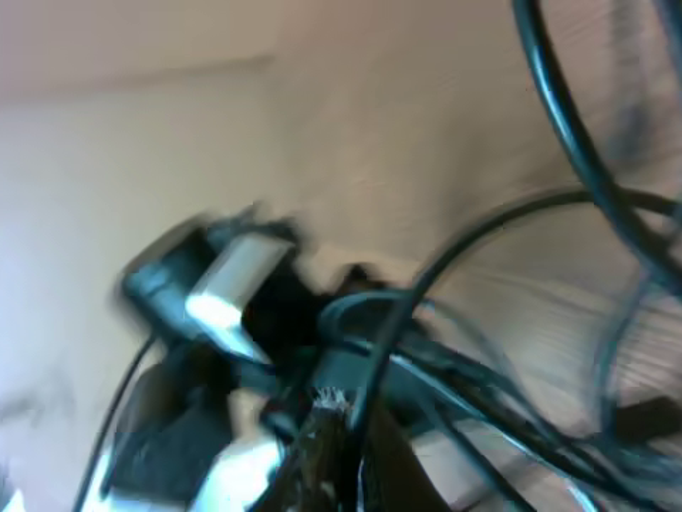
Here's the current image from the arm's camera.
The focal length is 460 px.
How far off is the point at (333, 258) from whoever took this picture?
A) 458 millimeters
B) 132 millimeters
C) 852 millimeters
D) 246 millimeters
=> C)
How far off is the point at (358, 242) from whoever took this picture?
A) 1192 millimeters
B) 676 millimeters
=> B)
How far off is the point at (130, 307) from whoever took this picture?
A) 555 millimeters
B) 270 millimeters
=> B)
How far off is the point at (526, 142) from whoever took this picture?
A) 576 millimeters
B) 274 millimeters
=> B)
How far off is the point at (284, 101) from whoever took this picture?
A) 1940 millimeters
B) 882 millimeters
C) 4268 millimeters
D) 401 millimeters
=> B)
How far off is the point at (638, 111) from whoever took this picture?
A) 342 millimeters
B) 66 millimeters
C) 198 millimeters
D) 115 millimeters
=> C)
